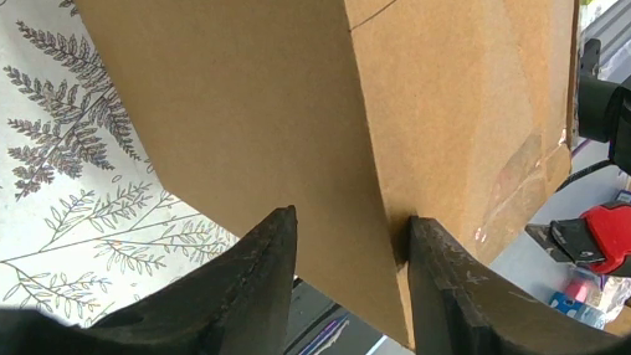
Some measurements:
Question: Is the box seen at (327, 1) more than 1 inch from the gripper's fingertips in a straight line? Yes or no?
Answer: Yes.

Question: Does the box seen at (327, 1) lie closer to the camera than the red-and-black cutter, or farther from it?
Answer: closer

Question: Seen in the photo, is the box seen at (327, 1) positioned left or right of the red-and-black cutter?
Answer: left

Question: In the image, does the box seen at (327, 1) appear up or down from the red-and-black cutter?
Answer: up

